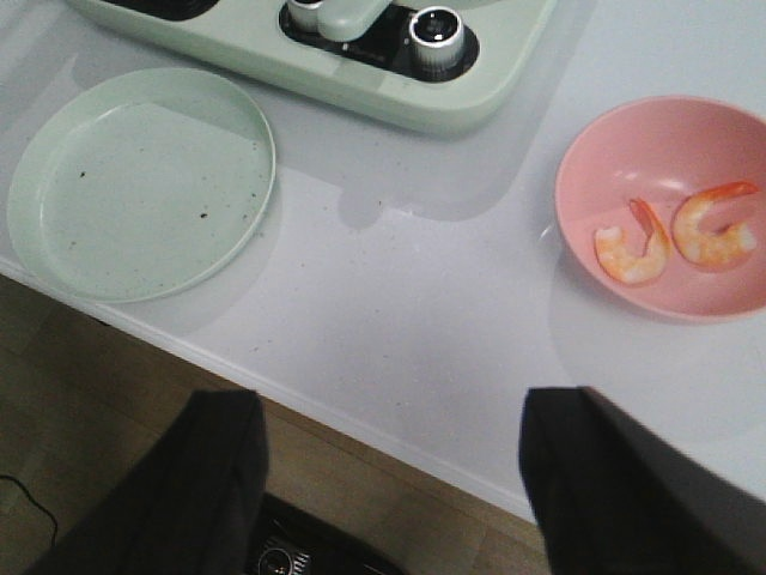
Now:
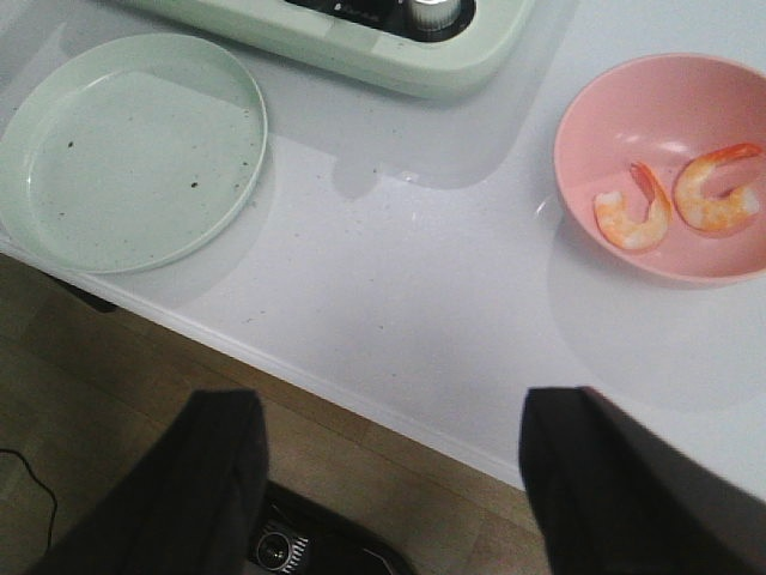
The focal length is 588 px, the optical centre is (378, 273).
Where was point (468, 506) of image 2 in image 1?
[469, 522]
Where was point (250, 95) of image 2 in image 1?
[259, 127]
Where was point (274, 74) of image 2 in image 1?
[282, 107]
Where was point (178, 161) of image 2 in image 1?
[188, 191]
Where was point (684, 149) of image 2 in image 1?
[682, 185]
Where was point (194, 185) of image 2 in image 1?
[203, 215]
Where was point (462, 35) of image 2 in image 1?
[466, 76]
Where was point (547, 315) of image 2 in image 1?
[548, 348]
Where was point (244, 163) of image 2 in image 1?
[253, 194]
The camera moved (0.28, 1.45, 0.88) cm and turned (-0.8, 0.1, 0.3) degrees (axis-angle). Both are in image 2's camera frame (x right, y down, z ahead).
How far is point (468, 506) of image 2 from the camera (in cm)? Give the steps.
Match in image 1: (469, 522)
Lens distortion: small
Corrected for the turn = (469, 522) rotated by (0.8, -0.1, -0.3) degrees = (469, 512)
Disparity in y = 512 - 506 = 6 px, too small to triangulate
Estimated depth ≈ 101.4 cm
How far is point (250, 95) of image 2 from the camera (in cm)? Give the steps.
Match in image 1: (259, 127)
Lens distortion: small
Corrected for the turn = (259, 127) rotated by (0.8, -0.1, -0.3) degrees = (257, 119)
Disparity in y = 119 - 95 = 24 px
Pixels from centre = 119 - 273 = -154 px
Depth = (focal length * move down - pixels from centre * move ahead) / disparity = (588 * 1.45 - (-154) * 0.88) / 24 = (852.6 - (-135.52)) / 24 = 988.12 / 24 = 41.2 cm
